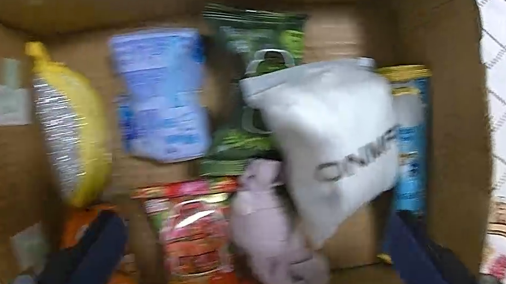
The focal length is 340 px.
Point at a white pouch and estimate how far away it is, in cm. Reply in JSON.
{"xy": [328, 114], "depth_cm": 19.9}
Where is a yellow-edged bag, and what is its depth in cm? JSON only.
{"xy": [67, 104], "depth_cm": 22.7}
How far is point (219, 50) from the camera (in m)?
0.269
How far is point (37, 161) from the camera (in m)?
0.242
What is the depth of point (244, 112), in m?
0.233
